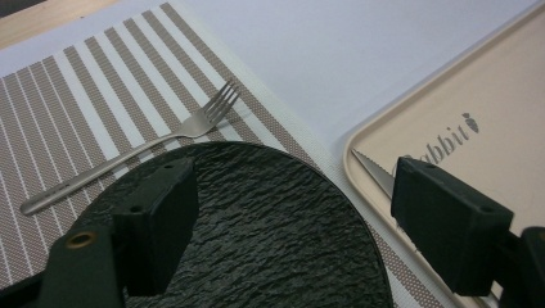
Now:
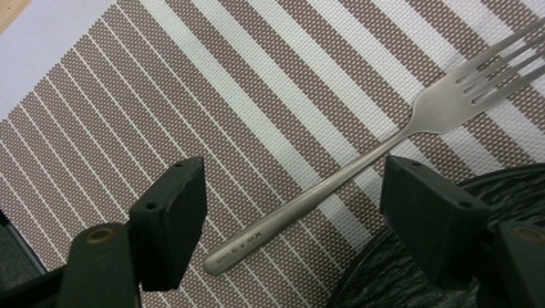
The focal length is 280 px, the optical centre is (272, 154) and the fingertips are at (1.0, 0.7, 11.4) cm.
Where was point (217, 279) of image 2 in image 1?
[28, 219]
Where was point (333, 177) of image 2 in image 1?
[128, 153]
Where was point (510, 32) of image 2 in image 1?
[225, 82]
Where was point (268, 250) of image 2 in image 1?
[72, 200]
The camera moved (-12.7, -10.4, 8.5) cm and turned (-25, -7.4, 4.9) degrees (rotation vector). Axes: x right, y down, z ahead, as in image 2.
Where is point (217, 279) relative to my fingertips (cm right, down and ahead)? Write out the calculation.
Same point in image 1: (28, 219)
Lens distortion: small
Corrected for the turn = (28, 219) rotated by (25, 7.4, -4.9) degrees = (90, 112)
Parallax in y = 112 − 279 = -167 px
Pixels from centre = 112 − 154 = -42 px
Depth = (focal length × move down − pixels from centre × move ahead) ÷ parallax = (280 × (-10.4) − (-42) × 8.5) ÷ (-167) = (-2912 − (-357)) ÷ (-167) = -2555 ÷ (-167) = 15.3 cm
Right of the camera = (x − centre x) × depth ÷ focal length = (217 − 272) × 15.3 ÷ 280 = -3.0 cm
Down from the camera = (y − centre y) × depth ÷ focal length = (279 − 154) × 15.3 ÷ 280 = 6.8 cm
From the fingertips = (right, down, depth) − fingertips = (-3.0, 6.8, 15.3) − (1.0, 0.7, 11.4) = (-4.0, 6.1, 3.9) cm
Is that point where the fingertips would close? no
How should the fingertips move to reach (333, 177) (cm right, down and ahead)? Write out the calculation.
Same point in image 1: (128, 153)
Lens distortion: small
Corrected for the turn = (128, 153) rotated by (25, 7.4, -4.9) degrees = (156, 38)
Parallax in x = 156 − 333 = -177 px
Pixels from centre = 156 − 272 = -116 px
Depth = (focal length × move right − pixels from centre × move ahead) ÷ parallax = (280 × (-12.7) − (-116) × 8.5) ÷ (-177) = (-3556 − (-986)) ÷ (-177) = -2570 ÷ (-177) = 14.5 cm
Right of the camera = (x − centre x) × depth ÷ focal length = (333 − 272) × 14.5 ÷ 280 = 3.2 cm
Down from the camera = (y − centre y) × depth ÷ focal length = (177 − 154) × 14.5 ÷ 280 = 1.2 cm
From the fingertips = (right, down, depth) − fingertips = (3.2, 1.2, 14.5) − (1.0, 0.7, 11.4) = (2.2, 0.5, 3.1) cm
Is that point where the fingertips would close? no
